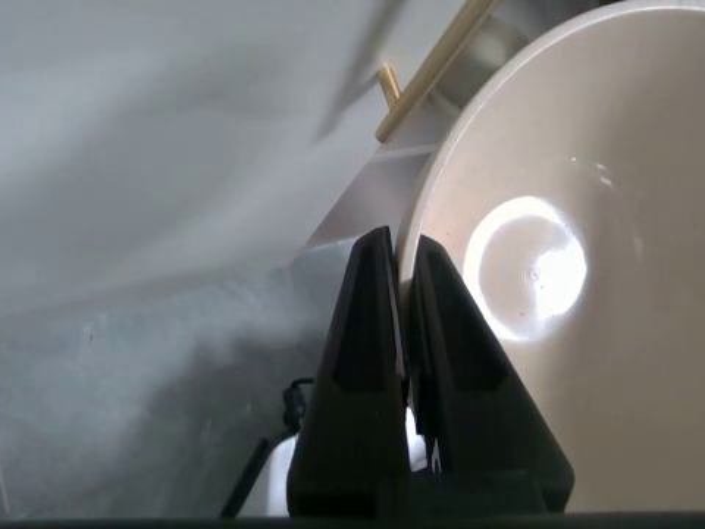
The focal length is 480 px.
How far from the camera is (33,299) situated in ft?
1.259

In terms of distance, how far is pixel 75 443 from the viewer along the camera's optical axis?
64.5 cm

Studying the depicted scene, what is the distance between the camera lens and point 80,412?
655 millimetres

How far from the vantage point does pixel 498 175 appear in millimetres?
157

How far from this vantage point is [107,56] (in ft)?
0.506

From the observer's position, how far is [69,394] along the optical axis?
656 millimetres

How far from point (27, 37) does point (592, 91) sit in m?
0.164

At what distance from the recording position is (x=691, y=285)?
0.519 ft

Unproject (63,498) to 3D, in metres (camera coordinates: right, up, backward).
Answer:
(-0.379, -0.308, -0.625)

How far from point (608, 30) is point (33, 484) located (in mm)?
773

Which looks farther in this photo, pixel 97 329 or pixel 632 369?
pixel 97 329

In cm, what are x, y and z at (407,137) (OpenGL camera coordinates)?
(5.3, 12.2, -46.0)

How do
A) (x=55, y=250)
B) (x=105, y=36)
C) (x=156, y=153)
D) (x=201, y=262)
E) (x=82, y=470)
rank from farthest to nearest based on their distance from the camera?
1. (x=82, y=470)
2. (x=201, y=262)
3. (x=55, y=250)
4. (x=156, y=153)
5. (x=105, y=36)

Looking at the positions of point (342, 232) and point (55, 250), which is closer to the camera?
point (55, 250)

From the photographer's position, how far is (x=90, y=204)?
0.833 ft

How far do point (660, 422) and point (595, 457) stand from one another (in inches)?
0.93

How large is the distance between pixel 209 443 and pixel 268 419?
0.297ft

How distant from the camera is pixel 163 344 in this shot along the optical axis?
2.333ft

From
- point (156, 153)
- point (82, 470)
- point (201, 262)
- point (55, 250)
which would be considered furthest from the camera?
point (82, 470)

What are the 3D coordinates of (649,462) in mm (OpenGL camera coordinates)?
(94, -62, -146)

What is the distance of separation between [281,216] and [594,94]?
310 mm

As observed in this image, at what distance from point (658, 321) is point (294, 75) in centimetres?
17.2

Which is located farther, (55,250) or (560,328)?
(55,250)
